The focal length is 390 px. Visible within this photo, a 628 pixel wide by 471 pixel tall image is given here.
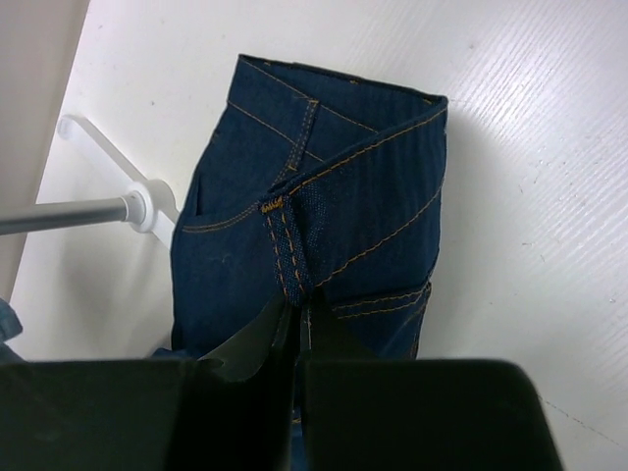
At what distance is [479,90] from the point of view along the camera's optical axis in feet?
0.814

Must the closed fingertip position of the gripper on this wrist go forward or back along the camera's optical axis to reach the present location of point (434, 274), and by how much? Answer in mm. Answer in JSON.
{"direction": "forward", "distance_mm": 127}

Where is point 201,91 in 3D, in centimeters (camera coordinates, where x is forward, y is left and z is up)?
(37.8, 11.2, 14.4)

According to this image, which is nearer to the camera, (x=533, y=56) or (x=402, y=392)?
(x=402, y=392)

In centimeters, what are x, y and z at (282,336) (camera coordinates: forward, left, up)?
(9.1, 0.8, -2.3)

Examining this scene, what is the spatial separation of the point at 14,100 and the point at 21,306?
14.10 inches

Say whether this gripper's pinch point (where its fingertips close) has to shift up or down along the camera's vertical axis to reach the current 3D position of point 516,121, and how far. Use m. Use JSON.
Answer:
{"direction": "up", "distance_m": 0.092}

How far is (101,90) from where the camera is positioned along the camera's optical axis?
1.538 ft

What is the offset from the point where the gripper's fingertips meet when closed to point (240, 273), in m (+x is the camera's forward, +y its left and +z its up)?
(0.212, 0.065, -0.013)

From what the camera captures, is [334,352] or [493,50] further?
[493,50]

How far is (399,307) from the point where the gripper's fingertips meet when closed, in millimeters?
71

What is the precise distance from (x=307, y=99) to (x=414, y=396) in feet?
1.027

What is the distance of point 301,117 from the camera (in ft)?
1.059

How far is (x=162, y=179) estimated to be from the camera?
1.391ft

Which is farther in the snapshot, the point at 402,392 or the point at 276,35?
the point at 276,35

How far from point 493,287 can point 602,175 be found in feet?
0.299

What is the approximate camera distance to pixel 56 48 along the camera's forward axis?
0.489 meters

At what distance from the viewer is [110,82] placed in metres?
0.457

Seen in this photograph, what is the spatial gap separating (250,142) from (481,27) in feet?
0.668

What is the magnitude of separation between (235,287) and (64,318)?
0.382m

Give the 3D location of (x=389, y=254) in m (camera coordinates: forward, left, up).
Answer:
(0.183, -0.034, -0.008)

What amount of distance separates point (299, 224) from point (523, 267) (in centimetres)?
18.2

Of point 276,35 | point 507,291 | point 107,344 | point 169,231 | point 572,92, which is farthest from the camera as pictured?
point 107,344

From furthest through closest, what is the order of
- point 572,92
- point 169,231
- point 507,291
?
point 169,231, point 507,291, point 572,92

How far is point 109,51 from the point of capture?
45.2cm

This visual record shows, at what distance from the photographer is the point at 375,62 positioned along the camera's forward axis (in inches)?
11.14

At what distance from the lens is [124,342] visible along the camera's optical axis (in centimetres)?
50.0
